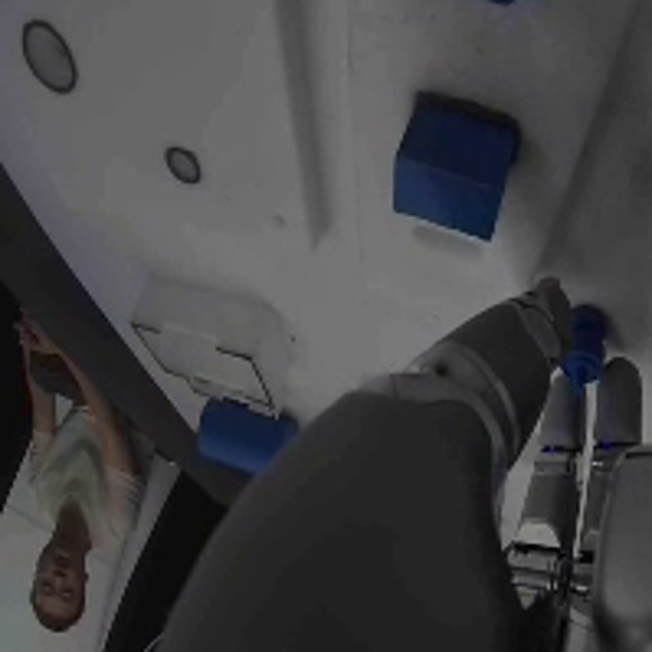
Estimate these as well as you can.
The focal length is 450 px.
How far does the spot @ 588,339 lie from the point of view of this shot, in centimetres? The distance between the lens and the spot @ 588,339 is 11.7 centimetres.
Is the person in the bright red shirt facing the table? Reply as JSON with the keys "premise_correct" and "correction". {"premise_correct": false, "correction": "The person's shirt is pale, not bright red."}
Give me the difference in range between the spot at pixel 273,306 and the spot at pixel 584,34, the first being farther. I need it in centimetres. The distance from the camera to the spot at pixel 273,306 minus the distance to the spot at pixel 584,34 comes out to 12.9 centimetres.
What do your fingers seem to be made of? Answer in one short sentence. They seem to be made of hard plastic or metal.
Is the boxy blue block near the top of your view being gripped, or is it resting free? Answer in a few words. Resting free, not gripped
camera to the spot at pixel 135,529 distance pls
I need it in centimetres. The spot at pixel 135,529 appears at a camera distance of 143.8 centimetres.
what depth is the spot at pixel 620,40 at
I need it in centimetres. The z-distance from the camera to the spot at pixel 620,40 is 6.5 centimetres.
